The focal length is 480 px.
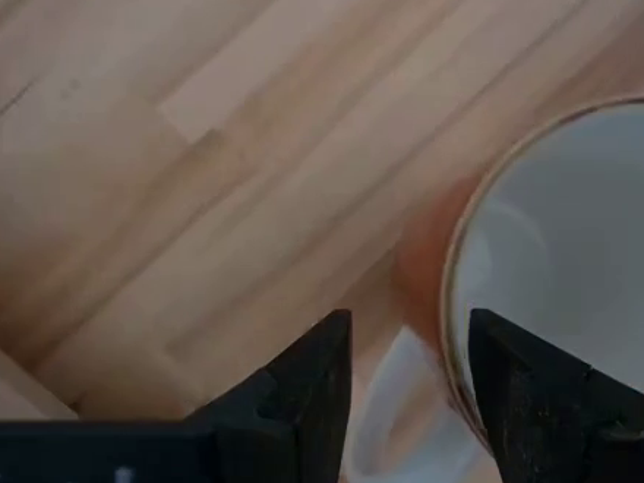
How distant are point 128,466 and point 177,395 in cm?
19.1

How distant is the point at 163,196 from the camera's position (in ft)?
0.70

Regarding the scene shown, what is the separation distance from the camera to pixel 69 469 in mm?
36

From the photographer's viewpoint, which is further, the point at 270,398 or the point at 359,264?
the point at 359,264

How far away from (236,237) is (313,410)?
0.15m

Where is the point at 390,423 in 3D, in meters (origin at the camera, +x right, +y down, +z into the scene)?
(0.032, 0.084, 0.214)

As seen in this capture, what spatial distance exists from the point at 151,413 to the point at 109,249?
0.07 metres

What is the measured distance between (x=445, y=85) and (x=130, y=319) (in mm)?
175

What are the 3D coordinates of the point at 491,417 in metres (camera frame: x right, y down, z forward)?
(0.032, 0.034, 0.086)

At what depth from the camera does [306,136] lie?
0.21 m

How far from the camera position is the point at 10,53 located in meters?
0.21

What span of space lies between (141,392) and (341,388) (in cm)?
15.3

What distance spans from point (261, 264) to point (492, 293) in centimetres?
10.3

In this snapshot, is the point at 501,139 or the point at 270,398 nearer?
the point at 270,398

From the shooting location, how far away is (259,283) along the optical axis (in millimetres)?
214

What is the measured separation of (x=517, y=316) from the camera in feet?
0.66

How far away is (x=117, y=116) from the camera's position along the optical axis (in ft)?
0.70

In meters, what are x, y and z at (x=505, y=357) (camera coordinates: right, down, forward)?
(0.032, 0.020, 0.079)

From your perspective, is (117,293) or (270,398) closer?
(270,398)

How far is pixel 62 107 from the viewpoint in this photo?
21.4cm

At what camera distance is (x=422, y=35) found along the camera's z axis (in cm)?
21.5
